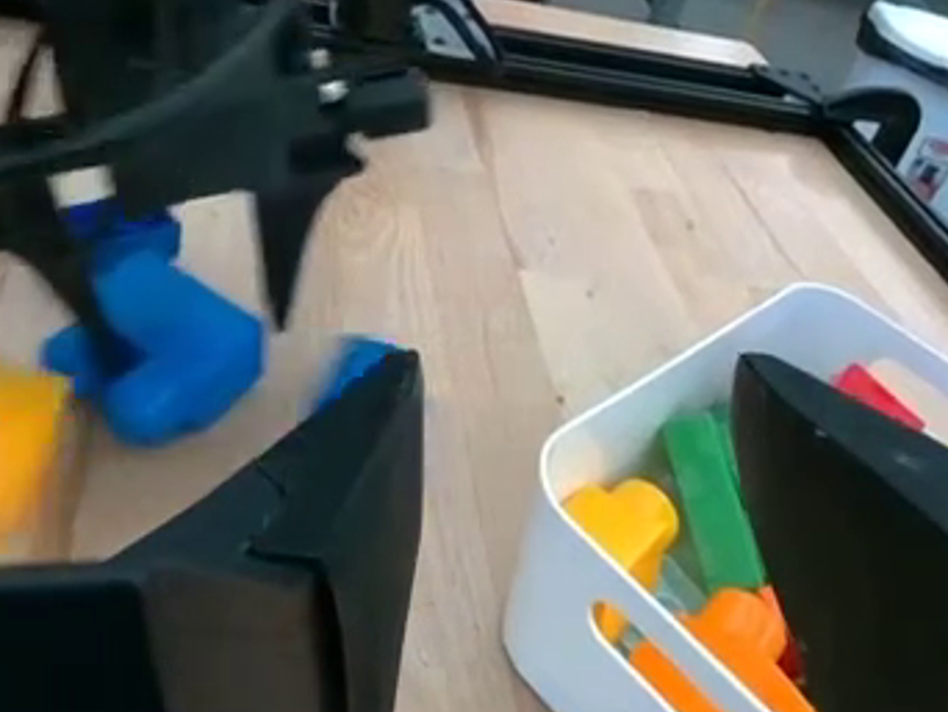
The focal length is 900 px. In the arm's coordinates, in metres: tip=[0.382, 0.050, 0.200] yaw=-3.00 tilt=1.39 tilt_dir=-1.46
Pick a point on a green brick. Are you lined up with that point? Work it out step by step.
Green brick: pixel (697, 441)
Going straight down, the gripper lands: below the picture
Offset right in the picture ≈ 0.087 m
Offset up in the picture ≈ 0.153 m
Picture right, in the arm's axes = (cos(yaw), sin(yaw)) = (cos(-3.00), sin(-3.00)) = (-0.990, -0.141)
Picture up, in the arm's axes = (-sin(yaw), cos(yaw)) = (0.141, -0.990)
Move = offset right * picture right + offset up * picture up = 0.087 * (-0.990, -0.141) + 0.153 * (0.141, -0.990) = (-0.065, -0.164) m
Target = tip + move = (0.382, 0.050) + (-0.065, -0.164) = (0.317, -0.114) m
Distance to move = sqrt((-0.065)^2 + (-0.164)^2) = 0.176 m
Lined up (within 0.02 m)? 0.176 >= 0.02, so no
